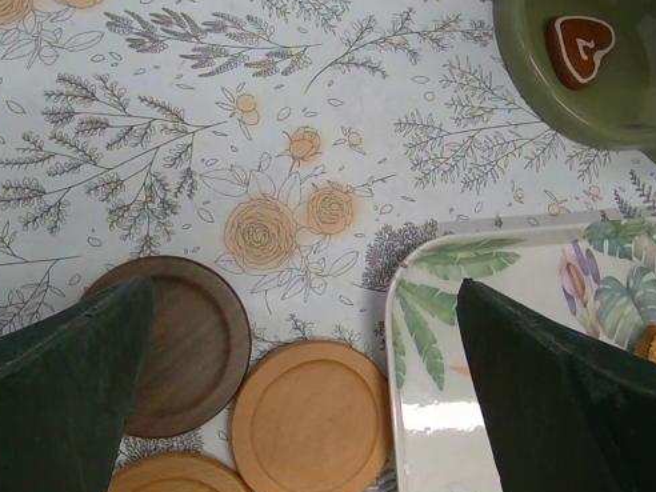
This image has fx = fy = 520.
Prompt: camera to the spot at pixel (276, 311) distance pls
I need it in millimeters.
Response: About 281 millimeters.

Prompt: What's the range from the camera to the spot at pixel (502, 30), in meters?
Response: About 0.321 meters.

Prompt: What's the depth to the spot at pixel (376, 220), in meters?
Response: About 0.298 meters.

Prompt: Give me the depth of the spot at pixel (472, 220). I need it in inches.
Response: About 12.4 inches.

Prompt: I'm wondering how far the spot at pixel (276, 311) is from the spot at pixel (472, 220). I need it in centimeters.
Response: About 12.9 centimeters.

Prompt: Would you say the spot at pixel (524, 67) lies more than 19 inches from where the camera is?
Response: Nope.

